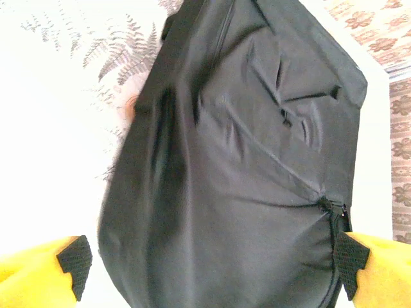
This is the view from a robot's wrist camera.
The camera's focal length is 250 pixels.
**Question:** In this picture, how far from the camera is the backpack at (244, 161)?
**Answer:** 33.0 cm.

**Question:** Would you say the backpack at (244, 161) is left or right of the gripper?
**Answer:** Right.

